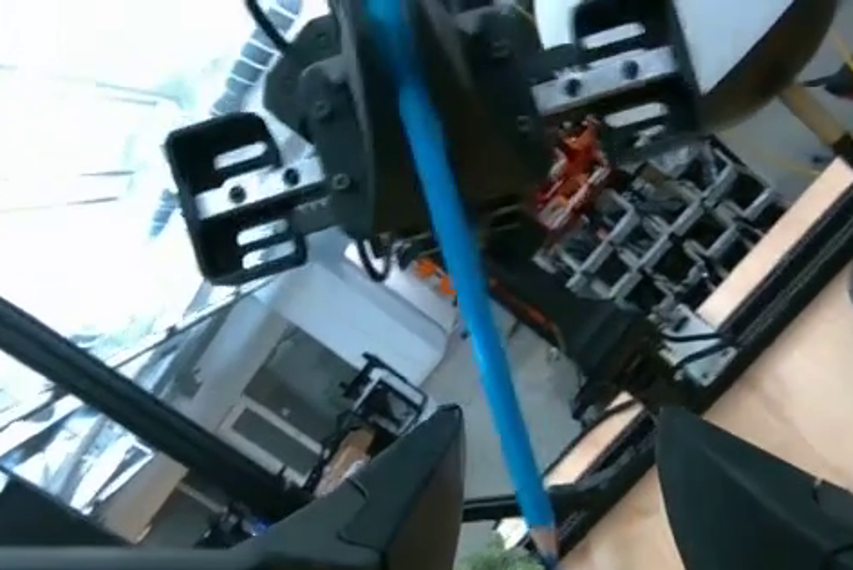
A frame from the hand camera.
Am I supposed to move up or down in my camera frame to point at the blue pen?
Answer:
up
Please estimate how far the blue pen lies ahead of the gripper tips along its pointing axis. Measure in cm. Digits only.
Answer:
4.8
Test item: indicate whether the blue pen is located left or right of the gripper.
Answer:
left
